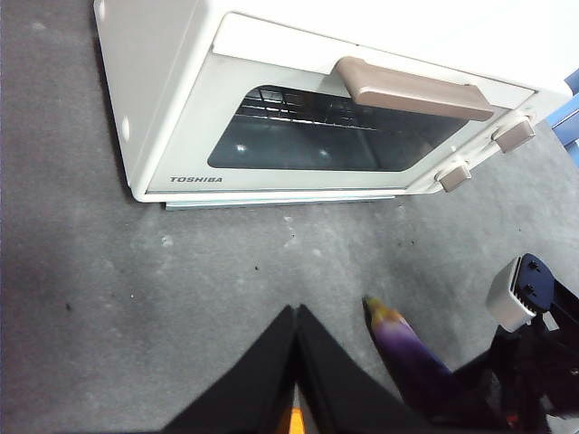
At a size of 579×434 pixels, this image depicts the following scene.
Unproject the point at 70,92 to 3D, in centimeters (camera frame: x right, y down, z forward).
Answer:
(-19.5, -10.8, 35.7)

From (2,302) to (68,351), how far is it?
0.051m

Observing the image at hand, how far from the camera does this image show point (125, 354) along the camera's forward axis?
0.278m

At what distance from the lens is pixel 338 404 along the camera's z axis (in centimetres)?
7.0

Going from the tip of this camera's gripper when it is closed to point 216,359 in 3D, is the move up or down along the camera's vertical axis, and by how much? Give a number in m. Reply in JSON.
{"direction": "down", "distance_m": 0.076}

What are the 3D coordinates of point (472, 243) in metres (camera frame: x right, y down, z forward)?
(0.237, 0.035, 0.555)

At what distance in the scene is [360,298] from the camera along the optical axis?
0.408 meters

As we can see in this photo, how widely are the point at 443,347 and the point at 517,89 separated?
0.261 metres

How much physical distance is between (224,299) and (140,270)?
6.9 centimetres

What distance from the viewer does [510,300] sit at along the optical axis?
28.8cm

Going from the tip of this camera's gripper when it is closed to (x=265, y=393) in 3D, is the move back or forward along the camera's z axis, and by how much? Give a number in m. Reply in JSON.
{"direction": "back", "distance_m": 0.045}

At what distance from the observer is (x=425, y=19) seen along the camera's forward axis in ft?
0.893

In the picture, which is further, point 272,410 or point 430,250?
point 430,250

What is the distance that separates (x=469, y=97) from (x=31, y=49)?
0.363 m

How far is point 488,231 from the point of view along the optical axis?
590 mm

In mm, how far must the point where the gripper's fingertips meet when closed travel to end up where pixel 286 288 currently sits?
249

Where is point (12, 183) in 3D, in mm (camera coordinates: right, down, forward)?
(-204, -25, 295)

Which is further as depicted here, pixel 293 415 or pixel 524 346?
pixel 524 346

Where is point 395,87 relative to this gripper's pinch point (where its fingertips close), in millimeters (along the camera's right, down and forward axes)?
(57, -106, 117)

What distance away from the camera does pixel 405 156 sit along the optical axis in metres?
0.412

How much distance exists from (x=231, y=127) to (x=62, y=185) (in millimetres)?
137

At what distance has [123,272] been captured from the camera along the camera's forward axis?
304 mm

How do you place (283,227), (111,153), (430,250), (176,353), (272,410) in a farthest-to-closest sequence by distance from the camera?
(430,250) > (283,227) > (111,153) > (176,353) > (272,410)

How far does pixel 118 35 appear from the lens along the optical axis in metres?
0.307

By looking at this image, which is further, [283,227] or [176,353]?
[283,227]

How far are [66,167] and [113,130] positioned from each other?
0.057 metres

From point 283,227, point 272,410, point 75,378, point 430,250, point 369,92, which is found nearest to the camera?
point 272,410
